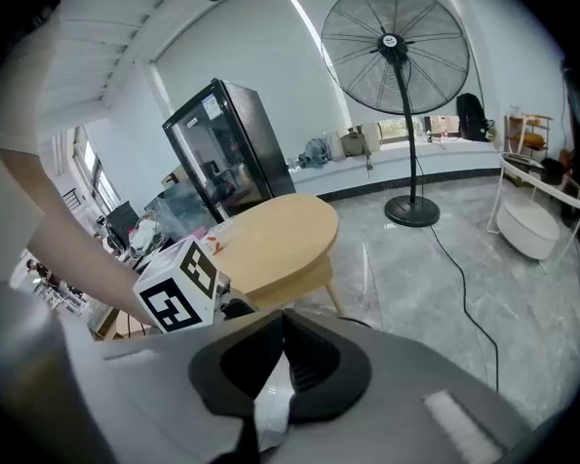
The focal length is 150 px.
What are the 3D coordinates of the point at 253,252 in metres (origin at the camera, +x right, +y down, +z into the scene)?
(-0.098, 0.057, 0.393)

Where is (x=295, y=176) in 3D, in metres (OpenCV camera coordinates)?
(0.058, -0.527, 1.371)

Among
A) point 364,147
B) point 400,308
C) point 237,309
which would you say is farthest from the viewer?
point 364,147

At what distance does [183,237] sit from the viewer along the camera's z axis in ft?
4.599

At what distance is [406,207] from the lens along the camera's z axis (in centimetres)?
91.2

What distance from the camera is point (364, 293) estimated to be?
62.4cm

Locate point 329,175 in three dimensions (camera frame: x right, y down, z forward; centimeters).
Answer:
(36.9, -51.7, 130.1)

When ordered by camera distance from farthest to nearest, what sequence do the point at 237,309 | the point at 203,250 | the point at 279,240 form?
the point at 279,240
the point at 237,309
the point at 203,250

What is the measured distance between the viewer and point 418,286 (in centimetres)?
53.3

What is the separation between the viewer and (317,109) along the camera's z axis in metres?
1.150

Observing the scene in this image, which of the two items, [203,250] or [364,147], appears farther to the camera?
[364,147]

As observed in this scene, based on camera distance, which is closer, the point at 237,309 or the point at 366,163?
the point at 237,309

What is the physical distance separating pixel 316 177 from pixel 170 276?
1396mm

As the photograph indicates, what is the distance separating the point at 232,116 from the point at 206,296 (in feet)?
2.275

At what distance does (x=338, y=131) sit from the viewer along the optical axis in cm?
124.2

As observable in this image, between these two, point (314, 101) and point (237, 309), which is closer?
point (237, 309)

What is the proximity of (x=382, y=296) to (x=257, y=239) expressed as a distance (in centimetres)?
60.0

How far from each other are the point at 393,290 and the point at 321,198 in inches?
42.42

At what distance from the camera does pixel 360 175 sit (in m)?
1.237

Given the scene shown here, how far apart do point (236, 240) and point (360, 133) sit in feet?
4.248

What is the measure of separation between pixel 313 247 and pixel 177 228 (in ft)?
5.249

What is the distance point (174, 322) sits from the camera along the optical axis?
10.8 centimetres

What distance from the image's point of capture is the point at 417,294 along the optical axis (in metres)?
0.506
